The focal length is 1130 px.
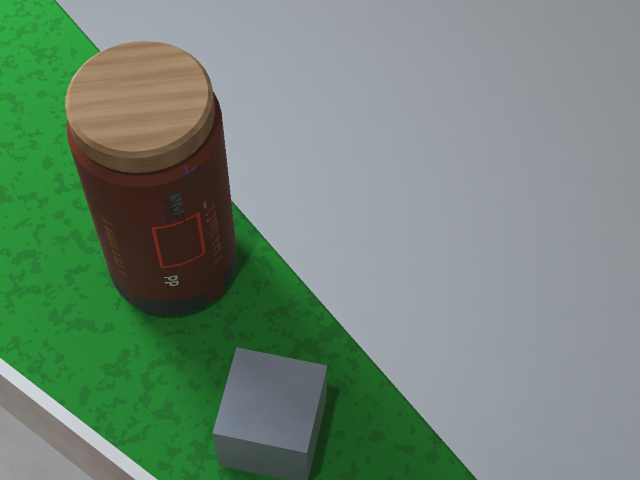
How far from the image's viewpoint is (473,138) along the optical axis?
4.945ft

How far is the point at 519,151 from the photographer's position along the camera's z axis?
149.7 cm

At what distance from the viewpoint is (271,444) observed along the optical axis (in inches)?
20.44

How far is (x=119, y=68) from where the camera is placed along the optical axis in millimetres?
497

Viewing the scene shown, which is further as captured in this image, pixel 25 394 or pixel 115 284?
pixel 115 284

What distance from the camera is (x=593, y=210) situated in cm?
145.2

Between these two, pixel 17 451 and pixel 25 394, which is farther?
pixel 17 451

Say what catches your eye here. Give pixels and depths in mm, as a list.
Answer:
- jar (154, 174): 489 mm

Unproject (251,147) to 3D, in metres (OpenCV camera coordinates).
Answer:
(-0.090, -0.122, 1.497)

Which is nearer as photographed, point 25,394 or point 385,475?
point 25,394

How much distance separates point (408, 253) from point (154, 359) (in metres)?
0.85

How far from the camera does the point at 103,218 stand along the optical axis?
1.727 ft

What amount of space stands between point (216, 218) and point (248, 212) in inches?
35.61

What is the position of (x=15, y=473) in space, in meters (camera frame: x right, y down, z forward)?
(-0.149, 0.114, 0.554)

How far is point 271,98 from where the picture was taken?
1.54m

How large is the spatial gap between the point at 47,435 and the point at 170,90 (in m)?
0.18

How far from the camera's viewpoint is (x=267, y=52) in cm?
157.9

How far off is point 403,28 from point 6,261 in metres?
1.07
